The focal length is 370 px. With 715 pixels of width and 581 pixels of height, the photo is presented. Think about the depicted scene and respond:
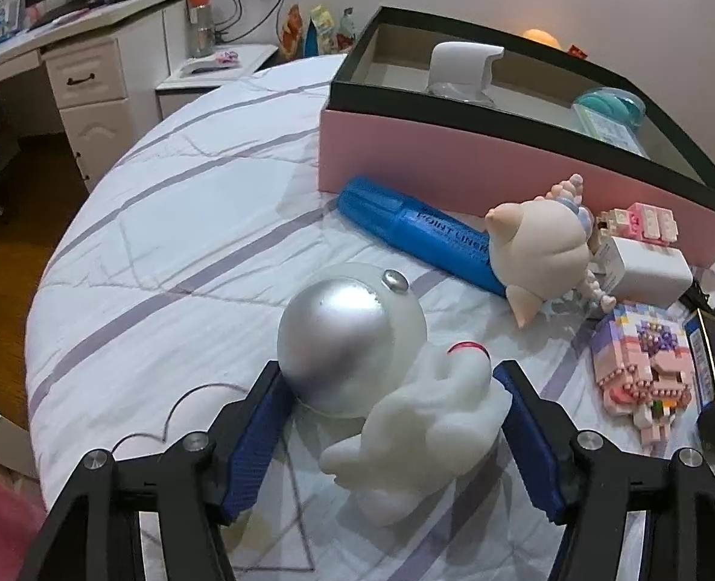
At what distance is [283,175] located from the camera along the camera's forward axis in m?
0.185

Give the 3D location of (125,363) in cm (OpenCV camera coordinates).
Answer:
(-8.4, 2.7, 11.4)

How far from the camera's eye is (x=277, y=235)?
158 millimetres

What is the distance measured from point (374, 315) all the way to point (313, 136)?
0.160 m

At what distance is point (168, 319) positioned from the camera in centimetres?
12.7

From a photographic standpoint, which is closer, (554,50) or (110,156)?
(554,50)

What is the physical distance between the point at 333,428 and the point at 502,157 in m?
0.133

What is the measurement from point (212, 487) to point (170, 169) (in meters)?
0.173

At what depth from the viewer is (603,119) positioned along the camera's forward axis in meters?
0.217

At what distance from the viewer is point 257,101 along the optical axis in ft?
0.780

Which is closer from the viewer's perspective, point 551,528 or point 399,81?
point 551,528

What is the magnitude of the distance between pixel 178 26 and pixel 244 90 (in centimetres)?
103.7

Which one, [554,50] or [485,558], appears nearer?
[485,558]

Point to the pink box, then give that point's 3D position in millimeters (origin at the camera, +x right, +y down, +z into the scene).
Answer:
[519,175], at (76, -54, 158)

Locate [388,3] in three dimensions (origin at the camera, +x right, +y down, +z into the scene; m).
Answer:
(0.083, -0.945, 0.958)

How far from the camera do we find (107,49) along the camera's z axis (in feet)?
2.067

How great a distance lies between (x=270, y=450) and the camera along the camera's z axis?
95 mm

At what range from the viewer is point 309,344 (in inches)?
3.67
